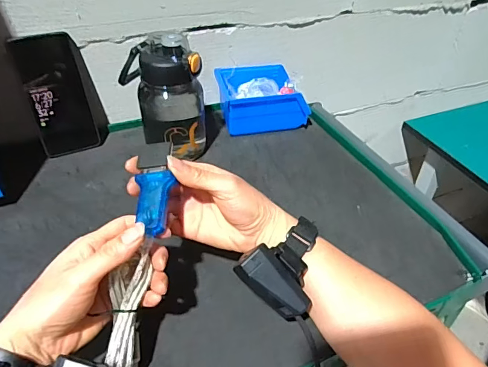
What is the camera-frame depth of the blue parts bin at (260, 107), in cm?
66.0
